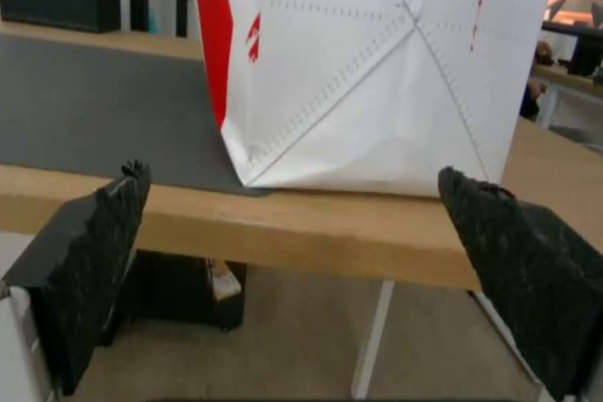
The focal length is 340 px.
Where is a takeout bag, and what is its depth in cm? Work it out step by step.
Position in the image: (368, 45)
Edges: (205, 57), (531, 57)
Size in pixels = 531 − 205 = 326 px
True size ≈ 21.9 cm
Distance = focal length × true size ÷ size in pixels = 340 × 21.9 ÷ 326 = 22.8 cm
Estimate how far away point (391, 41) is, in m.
0.209
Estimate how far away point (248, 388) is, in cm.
106.8
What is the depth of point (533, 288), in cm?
8.3
